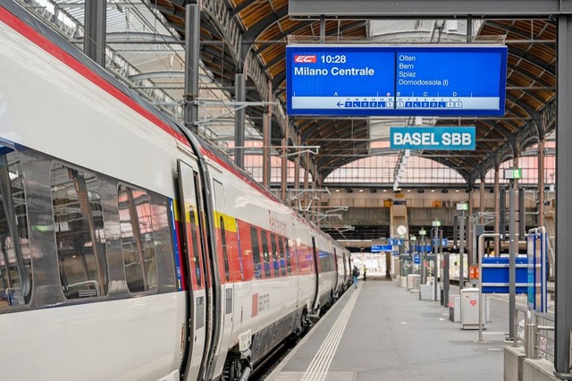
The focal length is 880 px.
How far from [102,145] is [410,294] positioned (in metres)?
49.8

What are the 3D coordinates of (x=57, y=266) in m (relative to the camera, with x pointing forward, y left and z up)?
(5.42, 1.40, -0.47)

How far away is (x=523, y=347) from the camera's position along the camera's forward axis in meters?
13.1

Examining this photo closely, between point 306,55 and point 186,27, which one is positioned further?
point 186,27

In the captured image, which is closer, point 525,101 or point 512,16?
point 512,16

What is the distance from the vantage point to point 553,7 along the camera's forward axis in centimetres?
1027

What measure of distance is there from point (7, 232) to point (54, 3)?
28.5 meters

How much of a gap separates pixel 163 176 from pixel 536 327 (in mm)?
5837

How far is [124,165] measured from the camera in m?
7.04

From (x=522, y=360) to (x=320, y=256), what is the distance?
1980 cm

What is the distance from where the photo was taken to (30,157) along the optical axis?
16.8ft

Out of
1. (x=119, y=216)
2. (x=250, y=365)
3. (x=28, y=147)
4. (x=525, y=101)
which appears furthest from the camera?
(x=525, y=101)

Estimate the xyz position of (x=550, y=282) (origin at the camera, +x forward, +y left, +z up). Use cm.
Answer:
(7094, -2127, -738)

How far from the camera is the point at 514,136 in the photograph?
2454 inches

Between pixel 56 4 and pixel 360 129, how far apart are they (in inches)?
1653

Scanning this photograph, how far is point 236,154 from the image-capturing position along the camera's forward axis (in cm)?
3325

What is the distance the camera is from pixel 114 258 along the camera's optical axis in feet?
21.8

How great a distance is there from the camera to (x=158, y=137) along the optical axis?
8312mm

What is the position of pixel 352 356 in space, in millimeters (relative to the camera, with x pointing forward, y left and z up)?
(18312, -1384, -3446)

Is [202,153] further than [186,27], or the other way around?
[186,27]

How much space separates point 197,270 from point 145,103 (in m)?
1.90

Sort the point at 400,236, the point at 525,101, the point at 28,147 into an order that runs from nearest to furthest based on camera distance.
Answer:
the point at 28,147
the point at 525,101
the point at 400,236

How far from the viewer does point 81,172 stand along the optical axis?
236 inches
